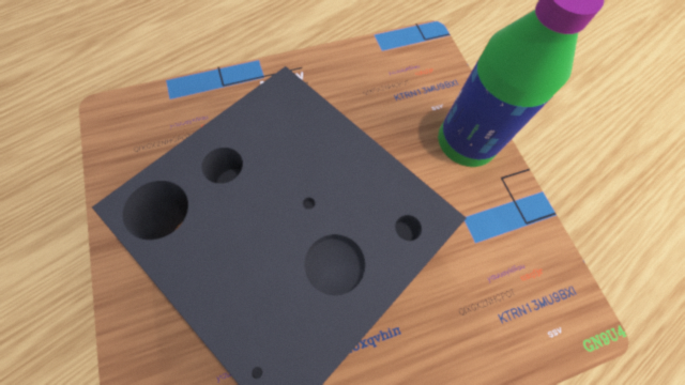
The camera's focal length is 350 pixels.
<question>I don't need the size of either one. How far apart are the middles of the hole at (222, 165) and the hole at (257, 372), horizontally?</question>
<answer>Around 12 cm</answer>
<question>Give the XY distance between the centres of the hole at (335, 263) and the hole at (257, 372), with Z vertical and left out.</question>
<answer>Around 7 cm</answer>
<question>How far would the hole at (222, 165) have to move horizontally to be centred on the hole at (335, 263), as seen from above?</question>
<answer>Around 10 cm</answer>
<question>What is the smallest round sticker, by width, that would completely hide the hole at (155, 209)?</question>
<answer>Around 4 cm</answer>
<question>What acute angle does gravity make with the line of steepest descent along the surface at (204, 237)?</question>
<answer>Around 90 deg</answer>
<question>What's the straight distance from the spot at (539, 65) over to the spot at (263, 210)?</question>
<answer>Around 19 cm</answer>
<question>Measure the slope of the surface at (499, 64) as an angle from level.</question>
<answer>Around 63 deg</answer>
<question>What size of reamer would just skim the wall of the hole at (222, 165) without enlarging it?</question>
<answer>Around 3 cm</answer>
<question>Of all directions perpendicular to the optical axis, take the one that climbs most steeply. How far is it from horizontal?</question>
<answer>Around 22 deg</answer>
